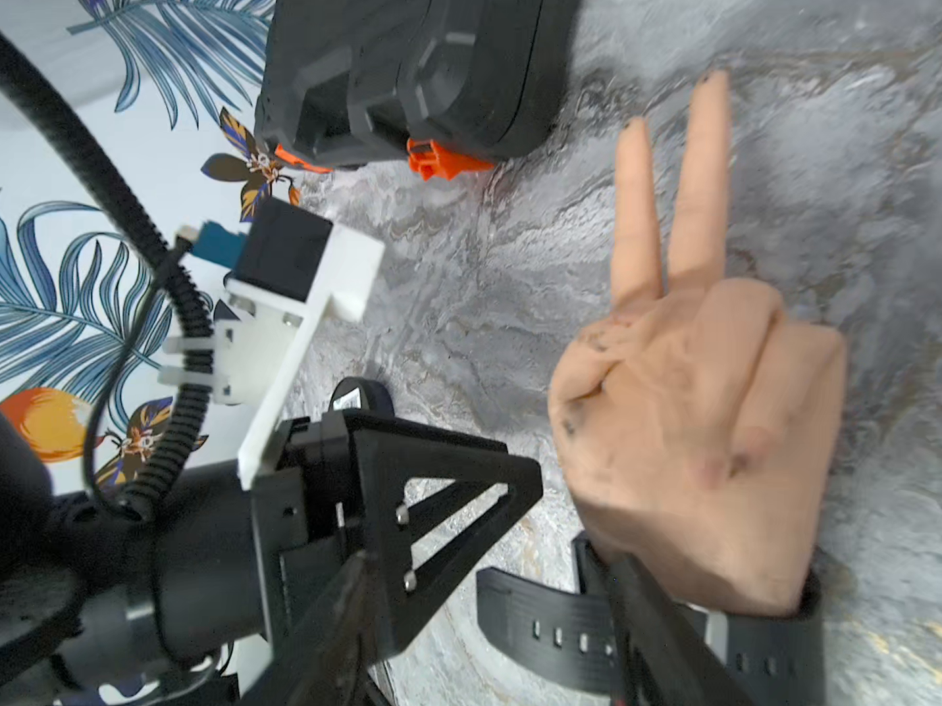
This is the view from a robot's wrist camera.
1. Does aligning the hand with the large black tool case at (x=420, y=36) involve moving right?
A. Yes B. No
B
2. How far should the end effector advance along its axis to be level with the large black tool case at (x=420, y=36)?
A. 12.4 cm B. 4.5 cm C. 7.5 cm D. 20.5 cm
D
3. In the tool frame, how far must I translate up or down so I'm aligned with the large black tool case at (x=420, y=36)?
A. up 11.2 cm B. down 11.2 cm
A
